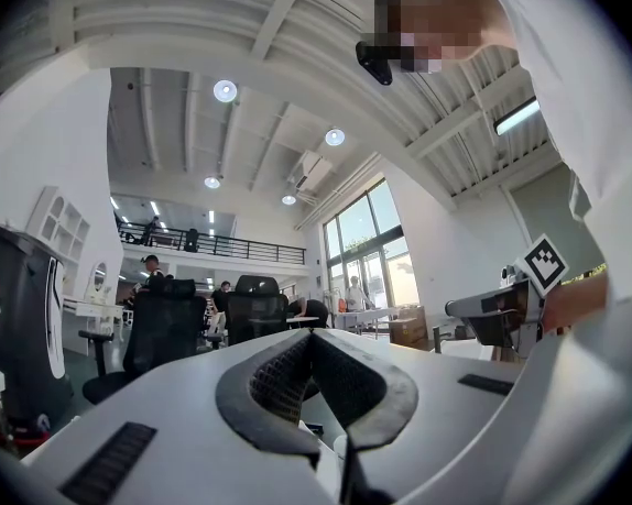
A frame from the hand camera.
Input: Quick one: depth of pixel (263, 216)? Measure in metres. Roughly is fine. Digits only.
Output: 6.9
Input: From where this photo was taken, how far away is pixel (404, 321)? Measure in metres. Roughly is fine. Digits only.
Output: 3.0
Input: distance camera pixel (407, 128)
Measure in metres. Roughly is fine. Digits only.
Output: 1.6
